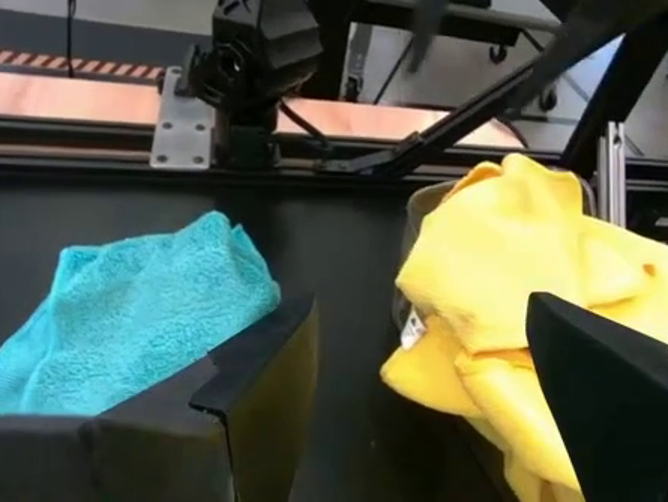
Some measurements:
Which way does the turquoise microfiber towel located at (x=155, y=295) travel if it's shoved outward, away from the photo's middle, left or right? left
Would tapping the turquoise microfiber towel located at (x=155, y=295) from the right move it closer to the middle of the image? no
